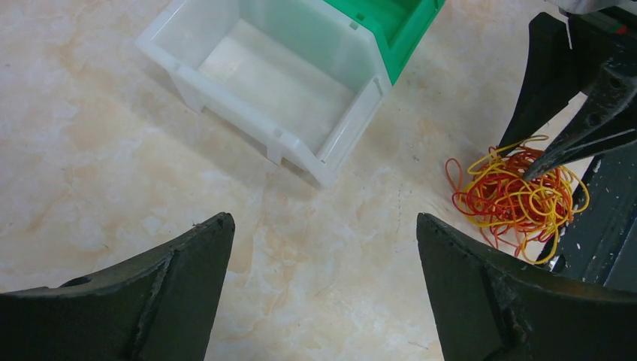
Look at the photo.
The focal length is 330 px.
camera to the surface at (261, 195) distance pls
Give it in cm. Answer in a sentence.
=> The distance between the lens and the surface at (261, 195) is 30.4cm.
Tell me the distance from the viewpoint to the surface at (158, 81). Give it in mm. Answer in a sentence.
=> Measured from the camera, the surface at (158, 81) is 309mm away.
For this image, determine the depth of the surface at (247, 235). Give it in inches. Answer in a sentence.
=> The surface at (247, 235) has a depth from the camera of 11.6in.
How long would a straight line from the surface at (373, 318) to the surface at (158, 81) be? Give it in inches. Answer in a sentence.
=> Between the surface at (373, 318) and the surface at (158, 81), the distance is 11.9in.
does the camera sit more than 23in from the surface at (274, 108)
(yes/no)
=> no
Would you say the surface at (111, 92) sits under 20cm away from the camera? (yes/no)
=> no
